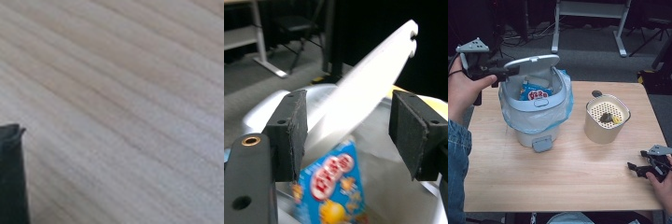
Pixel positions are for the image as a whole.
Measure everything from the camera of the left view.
sensor-to-surface at [194, 127] distance	111 mm.
the surface at [14, 79] distance to camera	123 mm.
which farther the surface at [5, 144] or the surface at [201, 120]	The surface at [201, 120].
the surface at [203, 179] z distance from camera	104 mm.
the surface at [81, 92] depth	119 mm.
